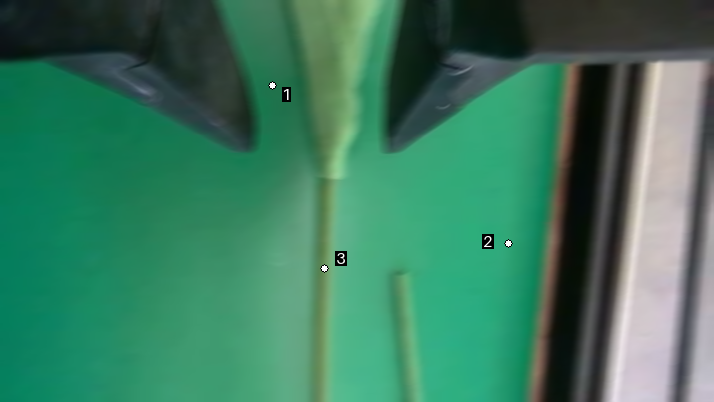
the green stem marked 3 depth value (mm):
145
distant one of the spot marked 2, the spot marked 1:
spot marked 2
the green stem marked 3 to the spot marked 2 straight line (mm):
84
